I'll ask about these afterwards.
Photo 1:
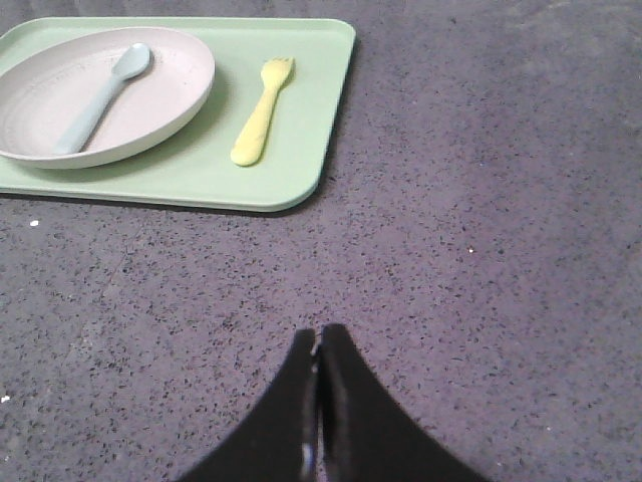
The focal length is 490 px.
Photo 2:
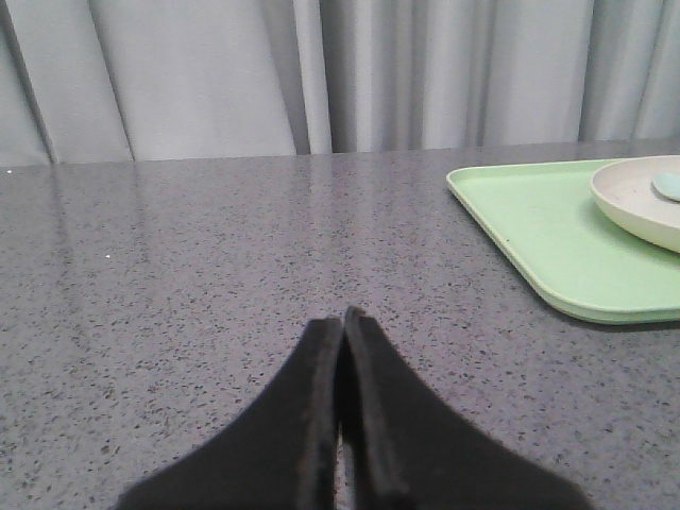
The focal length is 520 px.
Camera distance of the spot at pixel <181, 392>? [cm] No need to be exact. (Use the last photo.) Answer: I'd say 24 cm.
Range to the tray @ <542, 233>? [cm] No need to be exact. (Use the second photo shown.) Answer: Roughly 38 cm.
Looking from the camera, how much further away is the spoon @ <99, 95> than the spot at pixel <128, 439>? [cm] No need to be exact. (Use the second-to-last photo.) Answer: 19 cm more distance.
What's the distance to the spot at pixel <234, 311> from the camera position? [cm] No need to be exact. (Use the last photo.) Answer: The depth is 30 cm.
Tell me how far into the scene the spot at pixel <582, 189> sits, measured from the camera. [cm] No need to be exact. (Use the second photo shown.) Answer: Around 47 cm.
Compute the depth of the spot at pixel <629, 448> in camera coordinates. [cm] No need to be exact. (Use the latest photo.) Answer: Approximately 20 cm.
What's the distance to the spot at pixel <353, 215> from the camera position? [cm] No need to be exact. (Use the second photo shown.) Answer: It's about 44 cm away.
